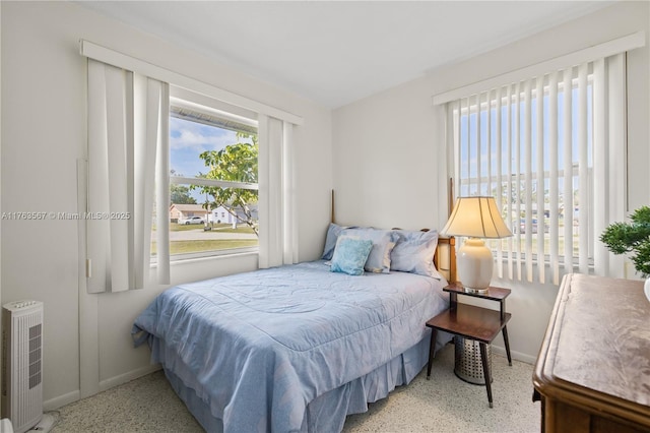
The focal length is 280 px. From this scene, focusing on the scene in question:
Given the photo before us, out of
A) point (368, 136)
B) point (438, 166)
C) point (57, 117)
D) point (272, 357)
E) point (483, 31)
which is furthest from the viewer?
point (368, 136)

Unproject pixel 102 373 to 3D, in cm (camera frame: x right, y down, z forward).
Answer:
(-156, 110, 193)

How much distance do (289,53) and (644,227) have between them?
2.48 m

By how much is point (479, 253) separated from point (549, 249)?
0.57 m

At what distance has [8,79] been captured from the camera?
5.27 feet

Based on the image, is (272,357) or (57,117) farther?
(57,117)

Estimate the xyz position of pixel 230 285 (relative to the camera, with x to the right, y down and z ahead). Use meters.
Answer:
(-0.72, 0.52, 2.09)

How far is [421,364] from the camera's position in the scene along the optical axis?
2.09 metres

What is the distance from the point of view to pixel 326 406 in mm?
1403

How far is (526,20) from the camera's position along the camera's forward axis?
201 centimetres

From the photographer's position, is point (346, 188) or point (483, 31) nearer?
point (483, 31)

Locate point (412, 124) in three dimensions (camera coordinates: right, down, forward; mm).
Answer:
(904, -946, 2842)

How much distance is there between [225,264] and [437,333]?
6.27ft

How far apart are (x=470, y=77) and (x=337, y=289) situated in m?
2.18

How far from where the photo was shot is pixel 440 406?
173 cm

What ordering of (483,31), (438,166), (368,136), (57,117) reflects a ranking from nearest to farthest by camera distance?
(57,117) → (483,31) → (438,166) → (368,136)

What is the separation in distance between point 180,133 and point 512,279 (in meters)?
3.10

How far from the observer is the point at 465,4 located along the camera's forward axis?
185 centimetres

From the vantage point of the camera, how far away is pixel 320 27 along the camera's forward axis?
6.80 feet

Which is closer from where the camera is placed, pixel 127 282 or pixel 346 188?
pixel 127 282

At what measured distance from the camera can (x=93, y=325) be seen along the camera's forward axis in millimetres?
1882

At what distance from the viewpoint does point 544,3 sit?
184 cm

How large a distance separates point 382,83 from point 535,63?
4.34 feet
